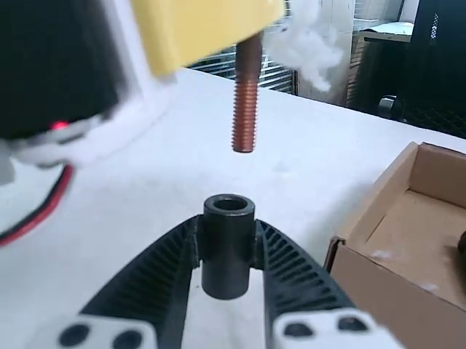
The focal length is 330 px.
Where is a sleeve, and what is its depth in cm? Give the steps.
Location: (227, 246)
Edge pixels: (226, 194), (226, 299)
Apparent span = 299 - 194 = 105 px
Real span ~ 4.1 cm
Depth = focal length * real span / apparent span = 330 * 4.1 / 105 = 12.9 cm
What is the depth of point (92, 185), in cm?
25.7
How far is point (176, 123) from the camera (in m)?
0.37
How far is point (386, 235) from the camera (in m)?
0.22
